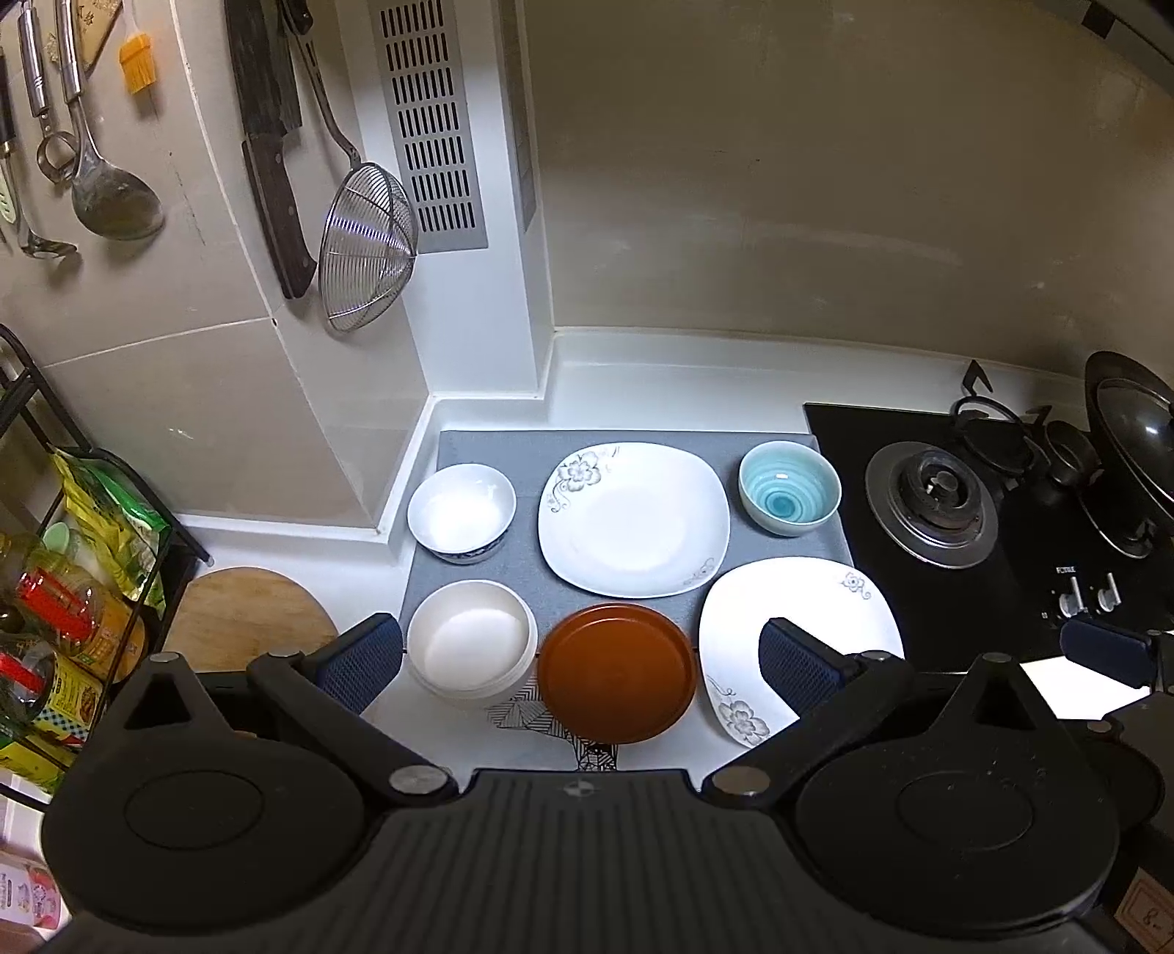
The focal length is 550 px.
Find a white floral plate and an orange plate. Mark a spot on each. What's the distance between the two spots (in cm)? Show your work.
White floral plate: pixel (633, 521), depth ~ 61.3 cm
Orange plate: pixel (617, 667), depth ~ 50.8 cm
Offset across the image ~ 13.7 cm
Depth offset = 61.3 - 50.8 = 10.5 cm
Total distance = sqrt(offset across the image**2 + depth offset**2) = sqrt(13.7**2 + 10.5**2) = 17.3 cm
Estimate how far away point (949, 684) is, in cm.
8.0
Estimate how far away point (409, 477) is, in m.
0.617
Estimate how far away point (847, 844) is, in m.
0.047
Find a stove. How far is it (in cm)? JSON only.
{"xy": [980, 561], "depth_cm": 55.0}
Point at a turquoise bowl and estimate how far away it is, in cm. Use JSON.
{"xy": [789, 488], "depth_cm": 63.2}
